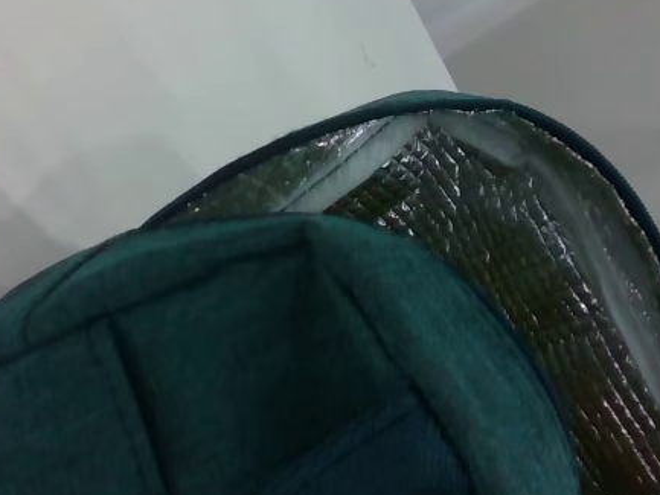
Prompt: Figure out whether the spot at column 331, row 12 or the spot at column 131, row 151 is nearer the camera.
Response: the spot at column 131, row 151

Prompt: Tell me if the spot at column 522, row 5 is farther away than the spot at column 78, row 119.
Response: yes

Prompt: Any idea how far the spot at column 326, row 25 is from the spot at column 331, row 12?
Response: approximately 2.1 cm

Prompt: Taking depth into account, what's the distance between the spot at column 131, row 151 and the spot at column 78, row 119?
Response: approximately 3.0 cm

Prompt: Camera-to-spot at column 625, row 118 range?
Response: approximately 141.1 cm

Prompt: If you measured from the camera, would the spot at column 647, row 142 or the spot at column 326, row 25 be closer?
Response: the spot at column 326, row 25

